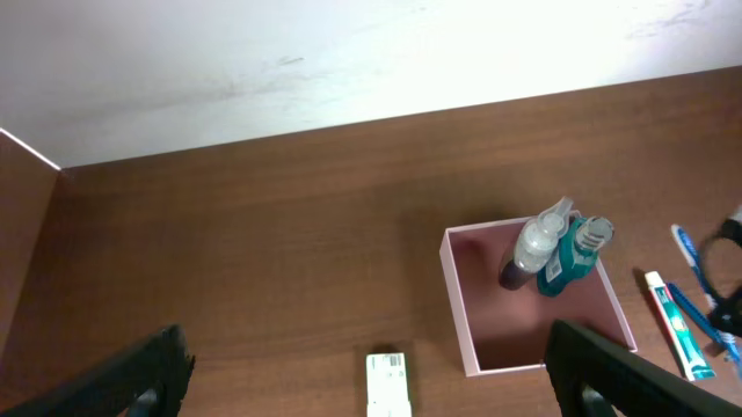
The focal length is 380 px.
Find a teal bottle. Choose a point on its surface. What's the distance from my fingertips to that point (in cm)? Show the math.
Where the fingertips would meet: pixel (369, 342), depth ~ 9.5 cm
Teal bottle: pixel (570, 264), depth ~ 46.2 cm
Forward = object depth - fingertip depth = 46.2 - 9.5 = 36.7 cm
Right of the fingertips ~ 24.5 cm
Down from the fingertips ~ 3.5 cm
Straight-line distance = sqrt(forward**2 + right**2 + down**2) = sqrt(36.7**2 + 24.5**2 + 3.5**2) = 44.3 cm
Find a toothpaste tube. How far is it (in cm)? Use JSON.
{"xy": [697, 370], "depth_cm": 49.9}
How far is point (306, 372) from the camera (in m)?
0.55
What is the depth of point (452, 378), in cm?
52.8
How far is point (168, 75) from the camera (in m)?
0.60
